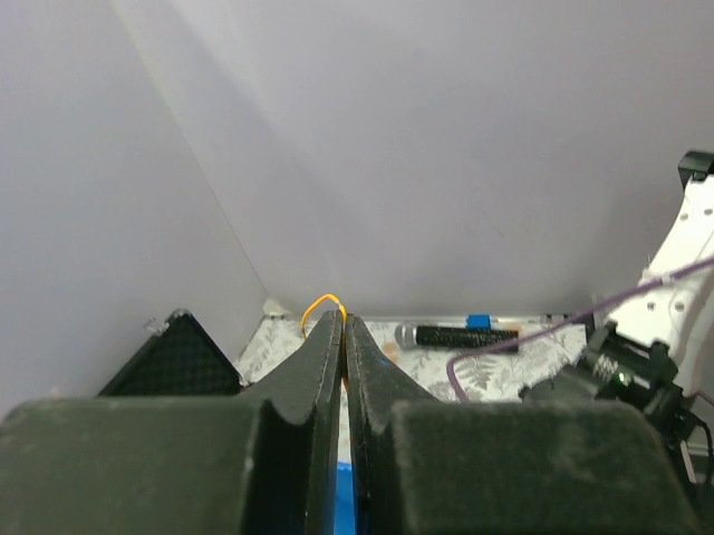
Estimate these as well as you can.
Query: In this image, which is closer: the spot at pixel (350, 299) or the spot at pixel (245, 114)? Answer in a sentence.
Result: It's the spot at pixel (245, 114).
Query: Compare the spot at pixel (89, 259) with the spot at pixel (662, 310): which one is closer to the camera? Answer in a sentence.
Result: That's the spot at pixel (662, 310).
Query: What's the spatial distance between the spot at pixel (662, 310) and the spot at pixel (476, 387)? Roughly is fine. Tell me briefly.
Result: Somewhere around 396 millimeters.
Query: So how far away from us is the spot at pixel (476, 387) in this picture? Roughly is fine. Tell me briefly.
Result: 753 millimeters.
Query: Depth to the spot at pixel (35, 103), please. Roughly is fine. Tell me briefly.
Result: About 616 millimeters from the camera.
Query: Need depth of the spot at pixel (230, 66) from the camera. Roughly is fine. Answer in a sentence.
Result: The camera is 719 millimeters from the spot at pixel (230, 66).
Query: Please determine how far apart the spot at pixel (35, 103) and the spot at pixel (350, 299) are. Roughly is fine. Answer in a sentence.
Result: It comes to 669 millimeters.
